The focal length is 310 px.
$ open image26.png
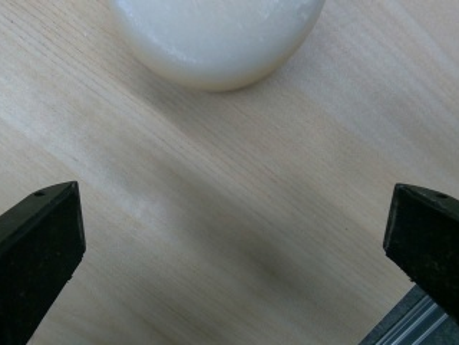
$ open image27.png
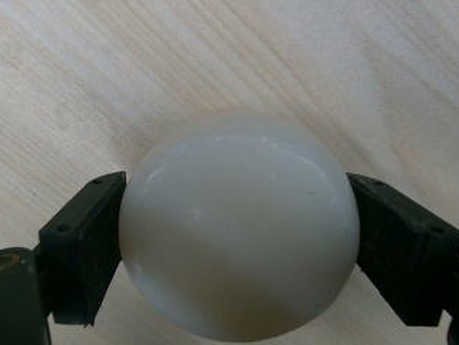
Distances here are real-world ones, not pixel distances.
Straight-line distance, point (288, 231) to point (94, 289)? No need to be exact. Measured point to point, point (288, 231) and point (94, 289) are 2 inches apart.
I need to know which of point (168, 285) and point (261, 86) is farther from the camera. Measured from the camera, the farther of point (168, 285) and point (261, 86) is point (261, 86).
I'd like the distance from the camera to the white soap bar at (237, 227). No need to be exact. The range from the camera to the white soap bar at (237, 227) is 3 inches.
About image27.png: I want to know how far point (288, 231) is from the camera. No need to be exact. Point (288, 231) lies at roughly 3 inches from the camera.
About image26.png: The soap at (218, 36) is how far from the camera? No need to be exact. From where the picture was taken, the soap at (218, 36) is about 3 inches away.
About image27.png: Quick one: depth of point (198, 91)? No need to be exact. The z-distance from the camera to point (198, 91) is 4 inches.
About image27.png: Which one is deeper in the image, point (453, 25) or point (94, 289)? Out of point (94, 289) and point (453, 25), the one further from the camera is point (453, 25).
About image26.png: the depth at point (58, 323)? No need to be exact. Along the camera's viewing axis, point (58, 323) is 6 inches out.
